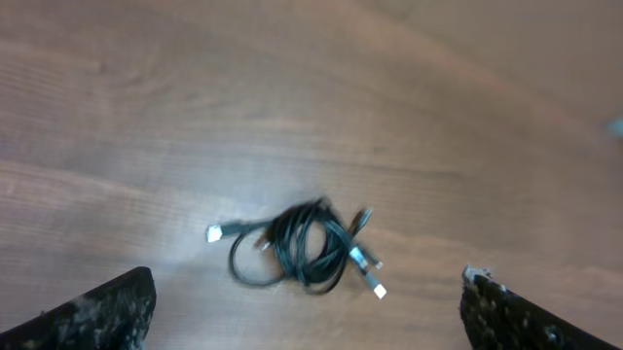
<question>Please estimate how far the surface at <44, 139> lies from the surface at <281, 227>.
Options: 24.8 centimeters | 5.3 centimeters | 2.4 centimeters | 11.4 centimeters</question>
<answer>24.8 centimeters</answer>
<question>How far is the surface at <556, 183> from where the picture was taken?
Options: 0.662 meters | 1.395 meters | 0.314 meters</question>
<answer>0.662 meters</answer>
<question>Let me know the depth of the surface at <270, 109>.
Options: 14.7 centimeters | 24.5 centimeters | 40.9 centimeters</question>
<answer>40.9 centimeters</answer>
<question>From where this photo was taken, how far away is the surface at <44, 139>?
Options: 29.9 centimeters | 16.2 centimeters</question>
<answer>29.9 centimeters</answer>
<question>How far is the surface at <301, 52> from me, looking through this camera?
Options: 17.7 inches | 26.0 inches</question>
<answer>17.7 inches</answer>
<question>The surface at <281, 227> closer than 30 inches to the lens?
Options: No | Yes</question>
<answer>Yes</answer>
